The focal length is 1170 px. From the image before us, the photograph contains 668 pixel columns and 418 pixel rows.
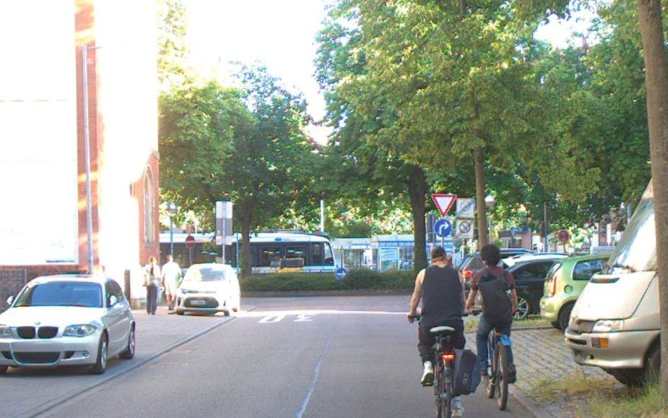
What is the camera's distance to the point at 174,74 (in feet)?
158

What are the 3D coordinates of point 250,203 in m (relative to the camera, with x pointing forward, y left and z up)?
(57.95, 4.13, 0.26)

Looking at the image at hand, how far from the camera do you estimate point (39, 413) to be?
13.4 m

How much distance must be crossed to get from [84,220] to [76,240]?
0.61 meters

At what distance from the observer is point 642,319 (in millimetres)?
12045

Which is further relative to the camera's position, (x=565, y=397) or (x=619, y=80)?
(x=619, y=80)

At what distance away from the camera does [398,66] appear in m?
25.1

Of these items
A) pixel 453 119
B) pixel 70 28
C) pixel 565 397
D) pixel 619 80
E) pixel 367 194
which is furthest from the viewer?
pixel 367 194

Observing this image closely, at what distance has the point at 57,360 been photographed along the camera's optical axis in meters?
17.2

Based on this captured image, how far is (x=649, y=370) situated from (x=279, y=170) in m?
44.7

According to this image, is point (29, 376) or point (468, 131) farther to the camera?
point (468, 131)

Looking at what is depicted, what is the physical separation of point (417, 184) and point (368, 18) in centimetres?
3233

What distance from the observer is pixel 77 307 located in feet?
59.6

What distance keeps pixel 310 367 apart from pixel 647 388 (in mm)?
7034

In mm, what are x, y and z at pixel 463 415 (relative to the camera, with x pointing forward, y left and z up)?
(11154, -1250, -1898)

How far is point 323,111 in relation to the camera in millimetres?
57776

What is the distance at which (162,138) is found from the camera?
47.3 meters

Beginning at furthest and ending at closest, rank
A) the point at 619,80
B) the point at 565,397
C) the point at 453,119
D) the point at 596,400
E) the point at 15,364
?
the point at 619,80, the point at 453,119, the point at 15,364, the point at 565,397, the point at 596,400

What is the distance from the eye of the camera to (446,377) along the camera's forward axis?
11132 millimetres

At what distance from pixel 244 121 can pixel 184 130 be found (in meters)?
2.78

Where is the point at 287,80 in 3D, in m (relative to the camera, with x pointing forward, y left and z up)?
(59.41, 2.35, 6.14)

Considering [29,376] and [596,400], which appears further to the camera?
[29,376]

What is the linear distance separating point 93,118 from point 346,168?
2058cm
